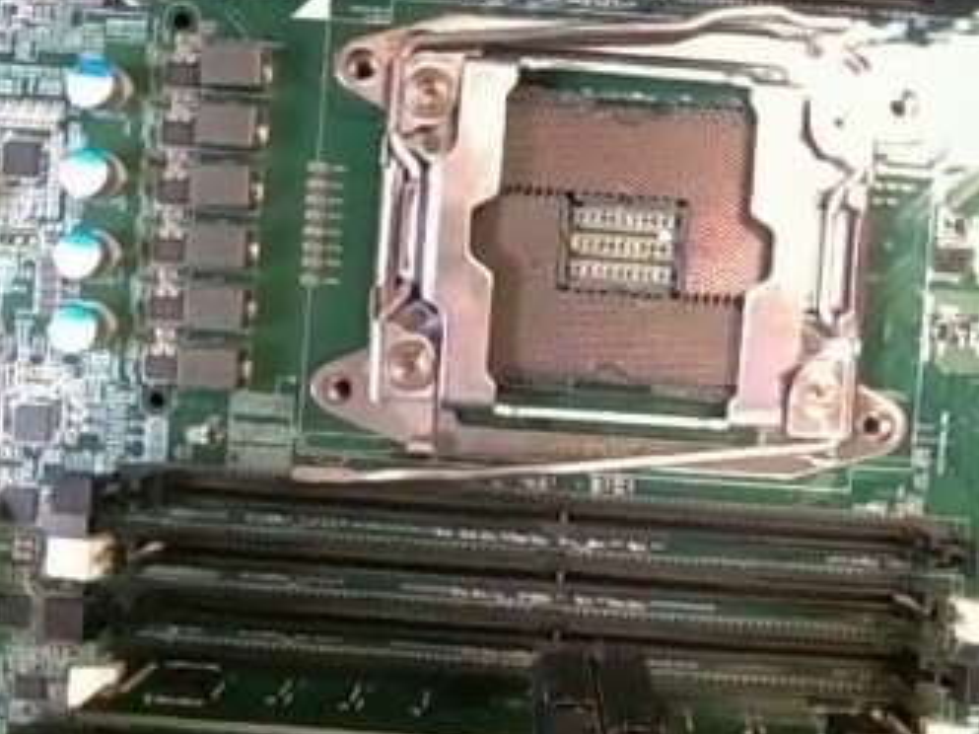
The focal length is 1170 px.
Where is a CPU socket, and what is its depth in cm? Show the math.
Pixel: (622, 232)
Opposite edges: (380, 242), (862, 242)
Size in the image = 862 - 380 = 482 px
Real size ≈ 8.1 cm
Distance from the camera = focal length * real size / size in the image = 1170 * 8.1 / 482 = 19.7 cm
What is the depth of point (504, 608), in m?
0.20
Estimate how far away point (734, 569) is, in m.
0.20
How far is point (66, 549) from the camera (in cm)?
18.5
